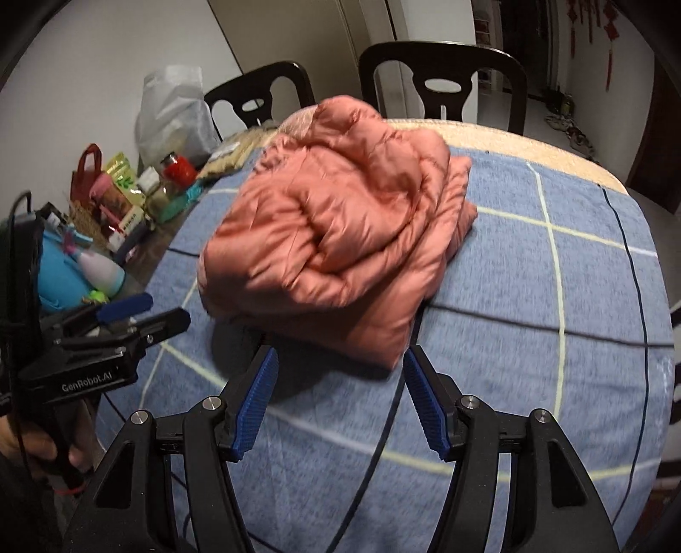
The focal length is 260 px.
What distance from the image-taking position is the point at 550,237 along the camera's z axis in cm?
25.8

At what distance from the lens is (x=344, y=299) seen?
0.17 metres

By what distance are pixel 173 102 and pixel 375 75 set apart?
54.3 cm

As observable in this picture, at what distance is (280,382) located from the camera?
258 millimetres

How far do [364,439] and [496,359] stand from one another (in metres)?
0.15

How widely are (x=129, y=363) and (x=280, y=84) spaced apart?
2.730ft

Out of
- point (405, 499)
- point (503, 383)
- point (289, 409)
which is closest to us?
point (405, 499)

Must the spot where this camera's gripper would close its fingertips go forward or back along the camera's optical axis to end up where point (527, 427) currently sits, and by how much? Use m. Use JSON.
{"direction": "back", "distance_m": 0.068}

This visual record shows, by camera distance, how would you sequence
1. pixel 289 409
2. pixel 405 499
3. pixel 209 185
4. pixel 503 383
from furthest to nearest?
pixel 209 185 → pixel 289 409 → pixel 503 383 → pixel 405 499

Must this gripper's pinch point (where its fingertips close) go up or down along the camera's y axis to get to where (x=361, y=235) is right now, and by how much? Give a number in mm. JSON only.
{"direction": "up", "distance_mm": 70}

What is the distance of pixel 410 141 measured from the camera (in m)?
0.23

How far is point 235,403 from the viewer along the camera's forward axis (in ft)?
0.24

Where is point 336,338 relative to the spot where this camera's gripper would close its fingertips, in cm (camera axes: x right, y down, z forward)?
(-0.3, 1.1, 9.8)

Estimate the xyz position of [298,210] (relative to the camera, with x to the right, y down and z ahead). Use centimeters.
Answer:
(-2.9, -5.3, 18.1)

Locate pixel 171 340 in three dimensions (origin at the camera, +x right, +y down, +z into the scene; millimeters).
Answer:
(-245, 81, 320)

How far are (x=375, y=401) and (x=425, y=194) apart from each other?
0.19 m

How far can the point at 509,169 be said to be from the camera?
1.060 ft

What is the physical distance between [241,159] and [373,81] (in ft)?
1.19

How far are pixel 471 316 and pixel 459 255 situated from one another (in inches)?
3.00

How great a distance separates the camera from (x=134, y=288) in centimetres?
42.9

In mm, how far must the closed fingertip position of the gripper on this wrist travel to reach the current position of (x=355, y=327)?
89

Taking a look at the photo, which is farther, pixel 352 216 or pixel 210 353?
pixel 210 353

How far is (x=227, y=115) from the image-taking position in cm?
69.2

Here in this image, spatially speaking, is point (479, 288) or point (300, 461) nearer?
point (300, 461)

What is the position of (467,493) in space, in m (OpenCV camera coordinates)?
(0.030, 0.050, 0.042)

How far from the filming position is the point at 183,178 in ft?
1.74
